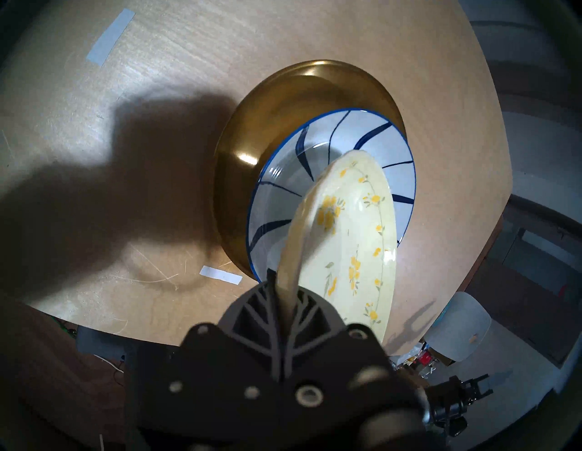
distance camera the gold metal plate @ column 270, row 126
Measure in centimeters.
17.7
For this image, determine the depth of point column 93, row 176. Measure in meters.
0.142
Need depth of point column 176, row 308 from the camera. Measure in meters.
0.214
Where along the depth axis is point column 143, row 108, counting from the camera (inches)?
5.5
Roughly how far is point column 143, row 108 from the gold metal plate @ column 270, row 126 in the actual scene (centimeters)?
9.5
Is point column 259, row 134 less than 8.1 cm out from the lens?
no
